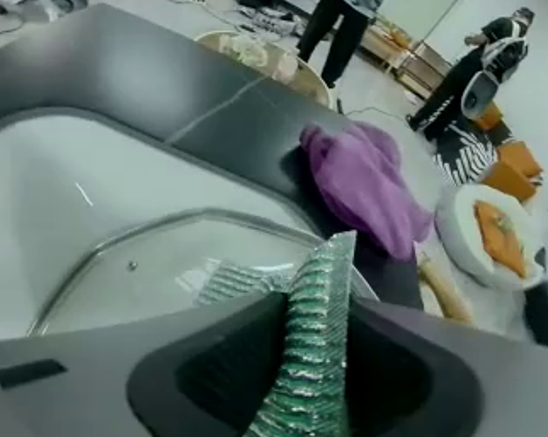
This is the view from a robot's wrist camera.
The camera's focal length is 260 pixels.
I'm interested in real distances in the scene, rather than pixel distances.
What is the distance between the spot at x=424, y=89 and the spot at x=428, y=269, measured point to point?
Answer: approximately 12.7 ft
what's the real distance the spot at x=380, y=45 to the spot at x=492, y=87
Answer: approximately 5.6 ft
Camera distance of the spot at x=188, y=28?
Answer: approximately 5.5 ft
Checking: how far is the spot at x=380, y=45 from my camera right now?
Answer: approximately 8.9 ft
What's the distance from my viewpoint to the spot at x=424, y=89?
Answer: approximately 10.0 ft
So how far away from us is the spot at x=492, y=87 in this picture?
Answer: approximately 5.3 ft
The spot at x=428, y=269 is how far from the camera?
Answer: approximately 1.3 ft
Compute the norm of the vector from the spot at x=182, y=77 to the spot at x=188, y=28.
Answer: approximately 6.8 ft
